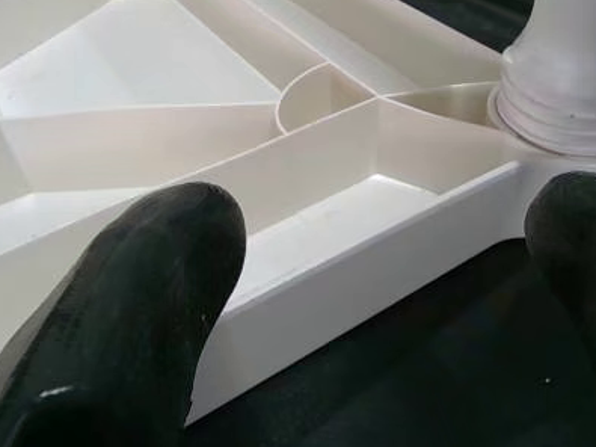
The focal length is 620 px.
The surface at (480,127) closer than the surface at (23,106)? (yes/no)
yes
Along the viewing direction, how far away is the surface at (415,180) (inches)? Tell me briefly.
The depth of the surface at (415,180) is 6.1 inches.
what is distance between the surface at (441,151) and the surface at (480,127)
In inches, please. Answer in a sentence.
The direct distance between the surface at (441,151) and the surface at (480,127) works out to 0.5 inches.
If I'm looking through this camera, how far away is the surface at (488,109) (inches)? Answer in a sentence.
The picture puts the surface at (488,109) at a depth of 5.5 inches.
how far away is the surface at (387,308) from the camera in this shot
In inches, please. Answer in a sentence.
The surface at (387,308) has a depth from the camera of 5.5 inches.
